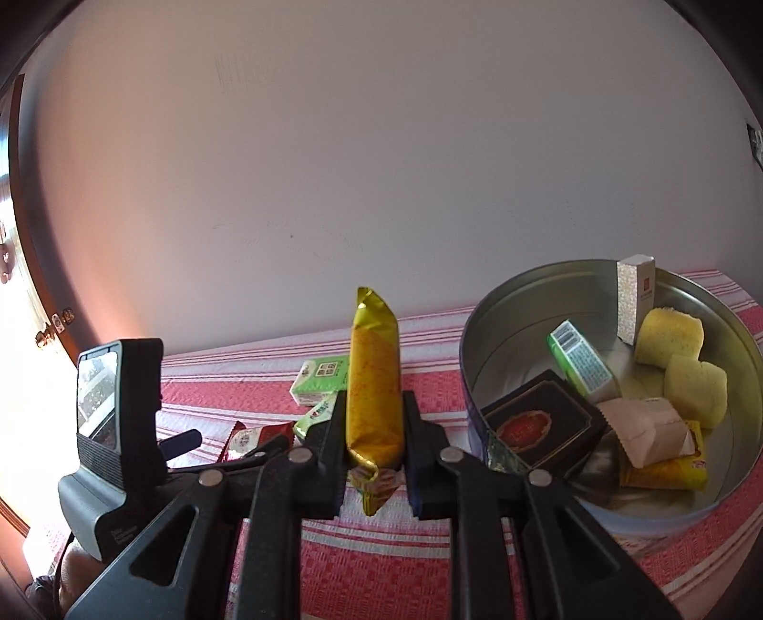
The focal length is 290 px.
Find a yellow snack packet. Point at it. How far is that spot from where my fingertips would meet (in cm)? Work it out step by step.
Where the fingertips would meet: pixel (375, 406), depth ≈ 12.9 cm
Yellow snack packet: pixel (375, 433), depth ≈ 9.2 cm
Ahead = object depth − fingertip depth = 9.2 − 12.9 = -3.7 cm
Right of the fingertips ≈ 0.0 cm
Down from the fingertips ≈ -0.1 cm
Total distance = √(ahead² + right² + down²) = √((-3.7)² + 0.0² + (-0.1)²) = 3.7 cm
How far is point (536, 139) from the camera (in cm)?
22.6
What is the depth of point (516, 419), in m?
0.13
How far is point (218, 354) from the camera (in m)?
0.43
